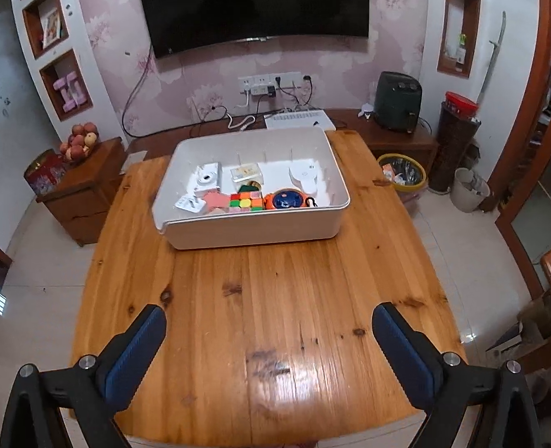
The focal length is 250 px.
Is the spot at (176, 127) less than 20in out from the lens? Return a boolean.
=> False
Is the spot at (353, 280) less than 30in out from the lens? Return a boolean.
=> True
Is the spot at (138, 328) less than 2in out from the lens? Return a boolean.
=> False
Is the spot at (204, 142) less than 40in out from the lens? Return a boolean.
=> True
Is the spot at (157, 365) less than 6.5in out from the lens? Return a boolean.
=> False
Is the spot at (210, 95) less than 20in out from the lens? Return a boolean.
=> False
